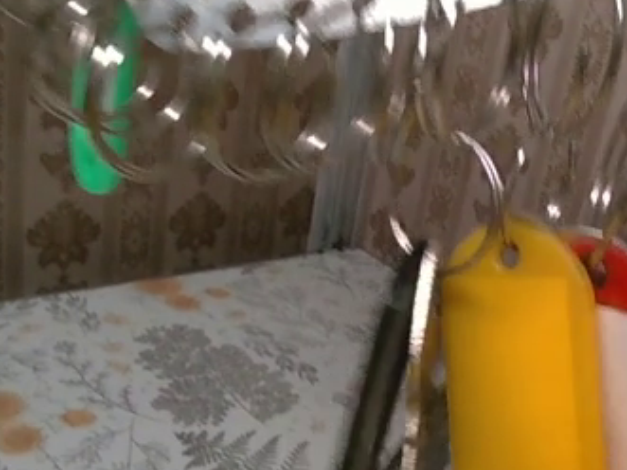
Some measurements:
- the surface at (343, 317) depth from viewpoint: 28.1 inches
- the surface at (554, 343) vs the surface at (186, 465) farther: the surface at (186, 465)
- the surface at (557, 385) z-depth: 3.9 inches
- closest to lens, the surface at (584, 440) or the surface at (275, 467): the surface at (584, 440)
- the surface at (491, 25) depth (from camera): 29.1 inches
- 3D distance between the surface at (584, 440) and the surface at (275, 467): 16.7 inches
